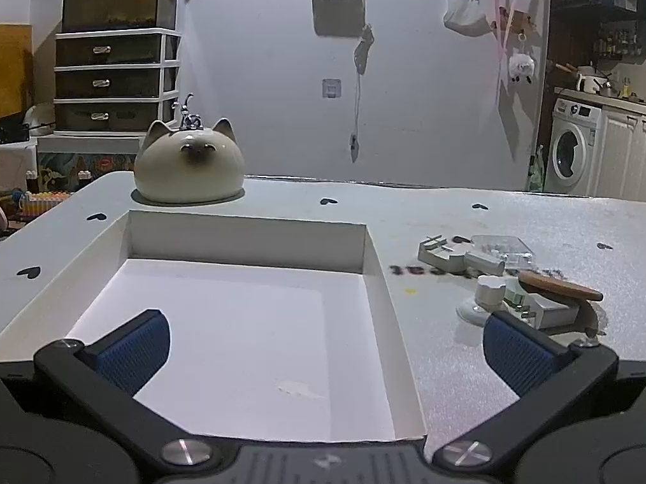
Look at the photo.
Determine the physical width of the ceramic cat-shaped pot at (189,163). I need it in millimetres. 112 millimeters
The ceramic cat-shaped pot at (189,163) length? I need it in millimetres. 170 millimeters
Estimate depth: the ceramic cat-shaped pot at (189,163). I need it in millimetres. 678 millimeters
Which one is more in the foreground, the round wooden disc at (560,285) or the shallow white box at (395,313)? the shallow white box
